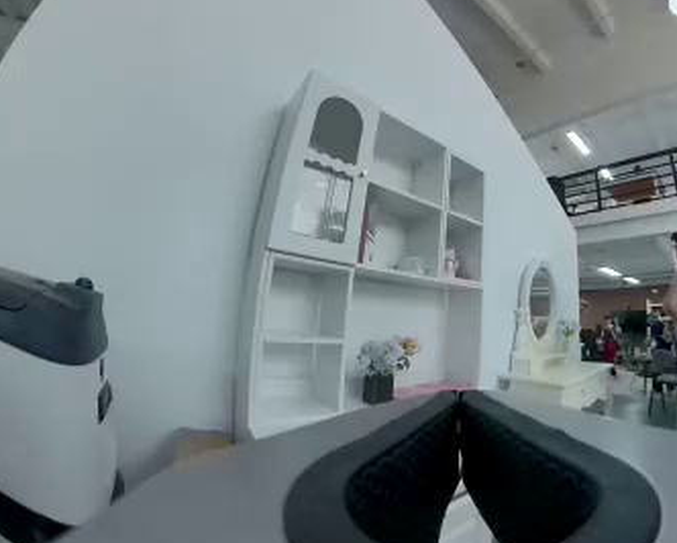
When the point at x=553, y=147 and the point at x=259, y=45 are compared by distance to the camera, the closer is the point at x=259, y=45.
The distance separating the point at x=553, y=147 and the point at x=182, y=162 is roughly 5.90 metres.
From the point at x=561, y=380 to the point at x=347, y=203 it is 1.54 metres.
